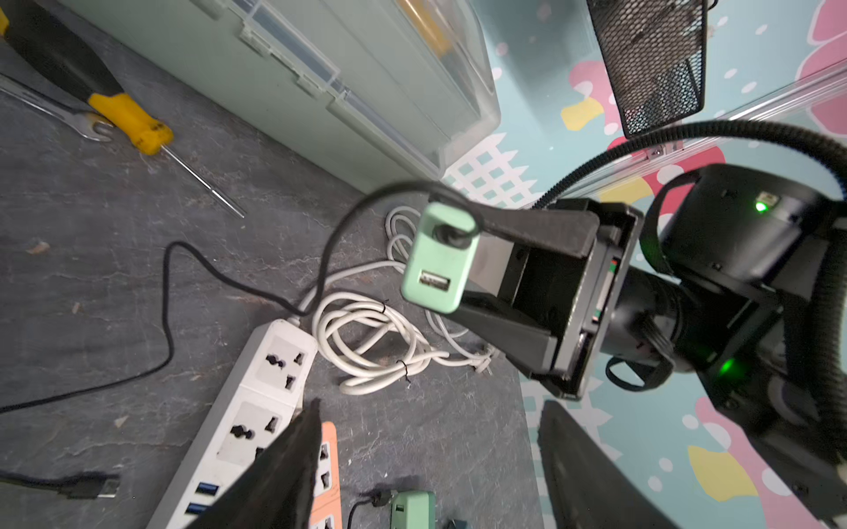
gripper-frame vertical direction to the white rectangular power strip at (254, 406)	down
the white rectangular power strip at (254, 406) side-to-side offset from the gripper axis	13 centimeters left
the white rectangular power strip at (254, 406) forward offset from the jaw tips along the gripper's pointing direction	9 centimeters
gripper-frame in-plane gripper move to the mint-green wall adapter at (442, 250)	1 centimeter right, 3 centimeters up
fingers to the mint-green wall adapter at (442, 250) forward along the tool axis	5 centimeters
